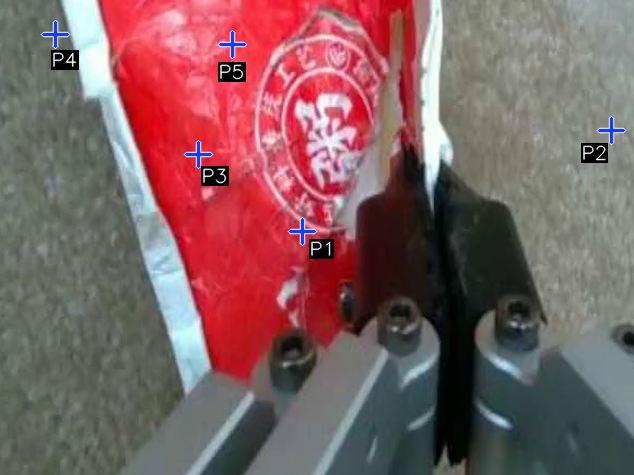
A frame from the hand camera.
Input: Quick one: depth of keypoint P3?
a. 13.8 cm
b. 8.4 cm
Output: a
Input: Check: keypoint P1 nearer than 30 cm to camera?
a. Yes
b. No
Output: a
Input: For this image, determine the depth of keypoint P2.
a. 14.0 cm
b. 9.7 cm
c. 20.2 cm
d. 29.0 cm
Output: c
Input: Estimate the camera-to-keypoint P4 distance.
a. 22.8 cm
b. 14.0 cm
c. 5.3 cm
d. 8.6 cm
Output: b
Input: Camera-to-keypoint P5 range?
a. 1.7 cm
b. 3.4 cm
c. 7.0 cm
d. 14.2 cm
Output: d
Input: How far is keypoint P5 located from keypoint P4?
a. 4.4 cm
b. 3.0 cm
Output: a
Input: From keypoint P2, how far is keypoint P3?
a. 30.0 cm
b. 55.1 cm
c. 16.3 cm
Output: c
